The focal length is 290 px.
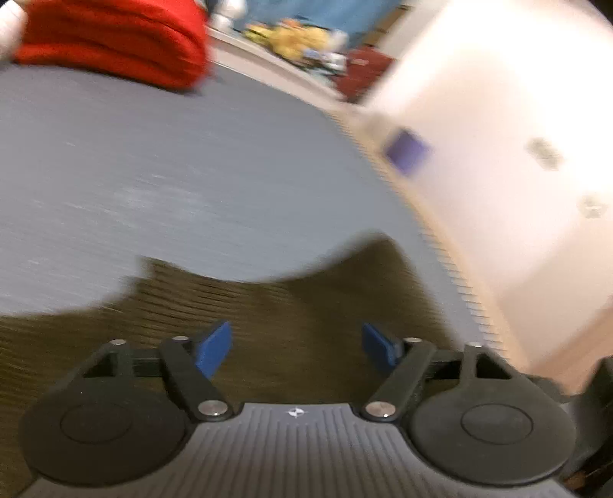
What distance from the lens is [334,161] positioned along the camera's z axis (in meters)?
0.910

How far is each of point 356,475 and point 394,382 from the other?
0.036m

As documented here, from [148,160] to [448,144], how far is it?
1494 millimetres

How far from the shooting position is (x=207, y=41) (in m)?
0.589

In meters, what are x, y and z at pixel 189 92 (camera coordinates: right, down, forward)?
(-0.328, -0.487, 0.674)

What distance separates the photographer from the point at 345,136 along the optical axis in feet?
4.245

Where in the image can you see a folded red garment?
(115, 42)

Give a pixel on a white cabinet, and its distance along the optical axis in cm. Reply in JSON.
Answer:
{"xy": [498, 153], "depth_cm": 112.8}

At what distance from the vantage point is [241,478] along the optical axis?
39mm

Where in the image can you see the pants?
[268, 325]

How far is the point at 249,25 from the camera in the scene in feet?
4.287

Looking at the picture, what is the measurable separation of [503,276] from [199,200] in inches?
52.98

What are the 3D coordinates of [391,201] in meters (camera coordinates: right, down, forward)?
(0.330, -0.216, 0.995)

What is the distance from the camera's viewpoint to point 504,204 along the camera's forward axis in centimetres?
112.2

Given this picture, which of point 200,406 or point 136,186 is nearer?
point 200,406

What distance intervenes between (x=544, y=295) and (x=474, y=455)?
1.426 metres

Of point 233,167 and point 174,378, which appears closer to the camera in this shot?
point 174,378

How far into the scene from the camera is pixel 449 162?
133.5 cm

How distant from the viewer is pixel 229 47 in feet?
3.285

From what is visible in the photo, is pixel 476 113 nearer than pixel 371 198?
No
